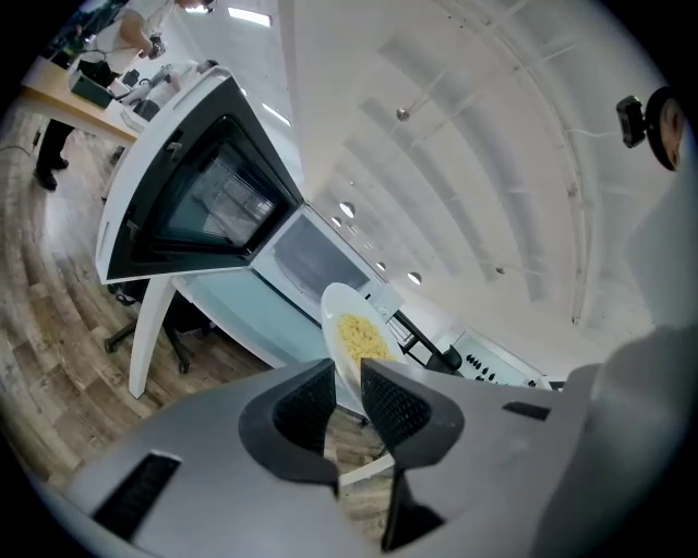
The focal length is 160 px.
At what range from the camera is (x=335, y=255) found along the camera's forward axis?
73.3 centimetres

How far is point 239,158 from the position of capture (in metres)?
0.158

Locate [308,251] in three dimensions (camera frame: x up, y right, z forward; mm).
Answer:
(122, -176, 712)

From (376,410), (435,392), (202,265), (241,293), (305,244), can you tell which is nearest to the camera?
(435,392)

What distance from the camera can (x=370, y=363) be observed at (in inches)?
3.89

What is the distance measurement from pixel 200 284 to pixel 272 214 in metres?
0.221

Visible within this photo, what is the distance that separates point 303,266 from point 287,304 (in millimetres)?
283

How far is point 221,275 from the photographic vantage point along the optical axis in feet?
1.035

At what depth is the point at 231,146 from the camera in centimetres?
13.3

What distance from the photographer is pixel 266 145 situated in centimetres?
16.3

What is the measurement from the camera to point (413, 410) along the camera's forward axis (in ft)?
0.210

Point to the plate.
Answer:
(337, 302)

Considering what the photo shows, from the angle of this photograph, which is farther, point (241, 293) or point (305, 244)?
point (305, 244)

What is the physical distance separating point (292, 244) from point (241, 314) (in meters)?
0.465

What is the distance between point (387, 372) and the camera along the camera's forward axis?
8.7cm

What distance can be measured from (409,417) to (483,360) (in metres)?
6.353

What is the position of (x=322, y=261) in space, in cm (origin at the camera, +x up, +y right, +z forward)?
(8.0, -11.5, 73.2)

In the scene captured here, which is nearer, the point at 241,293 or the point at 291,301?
the point at 241,293
